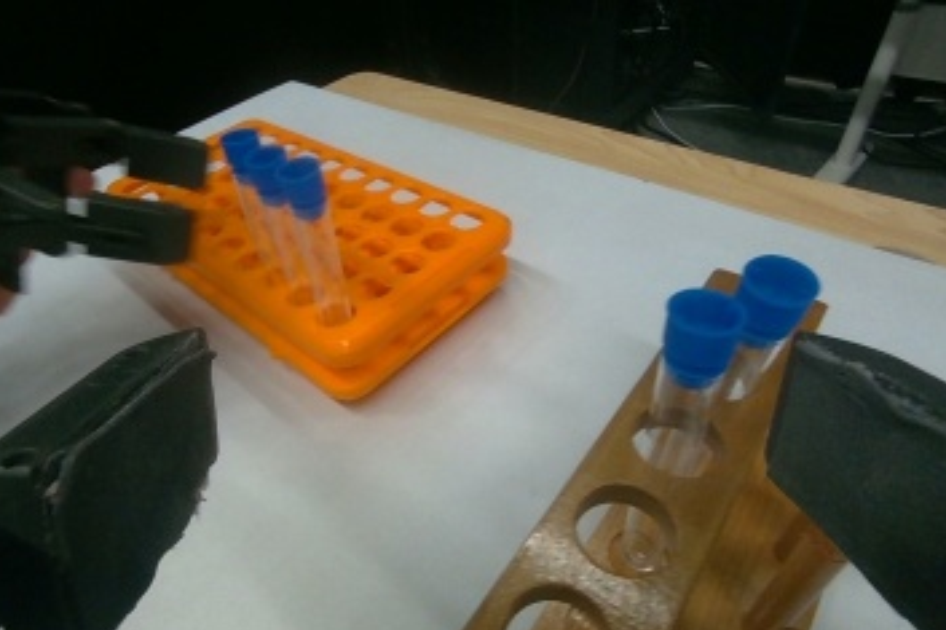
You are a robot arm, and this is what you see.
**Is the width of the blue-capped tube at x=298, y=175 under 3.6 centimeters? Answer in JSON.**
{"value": true}

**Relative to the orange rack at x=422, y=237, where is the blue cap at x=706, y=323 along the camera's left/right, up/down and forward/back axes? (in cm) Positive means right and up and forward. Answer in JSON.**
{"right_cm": 6.3, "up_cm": -4.3, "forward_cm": -16.8}

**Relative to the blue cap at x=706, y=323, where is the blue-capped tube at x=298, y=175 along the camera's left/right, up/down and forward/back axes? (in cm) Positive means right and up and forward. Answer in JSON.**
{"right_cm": -10.6, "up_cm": 5.2, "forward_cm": 8.1}

